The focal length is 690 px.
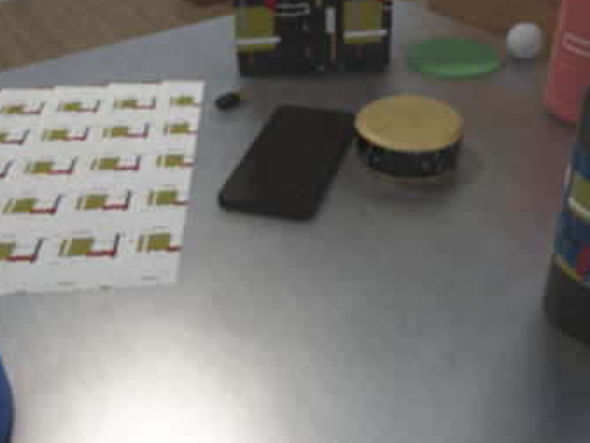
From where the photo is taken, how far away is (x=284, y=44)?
66.2 cm

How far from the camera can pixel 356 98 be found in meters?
0.63

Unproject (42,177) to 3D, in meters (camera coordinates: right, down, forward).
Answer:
(-0.198, -0.035, 0.542)

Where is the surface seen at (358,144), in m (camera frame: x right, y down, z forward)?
(0.049, -0.061, 0.534)

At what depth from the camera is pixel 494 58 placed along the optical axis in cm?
68.7

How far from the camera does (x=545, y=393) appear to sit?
0.36 m

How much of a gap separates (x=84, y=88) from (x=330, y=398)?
436 millimetres

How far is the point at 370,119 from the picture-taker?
1.737 feet

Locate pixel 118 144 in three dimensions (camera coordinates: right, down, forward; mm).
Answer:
(-150, -66, 579)

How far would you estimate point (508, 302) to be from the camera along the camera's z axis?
41.8 centimetres

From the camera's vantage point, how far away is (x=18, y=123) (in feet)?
2.02

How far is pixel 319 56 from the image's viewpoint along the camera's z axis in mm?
675

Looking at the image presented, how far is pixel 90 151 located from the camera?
0.57m
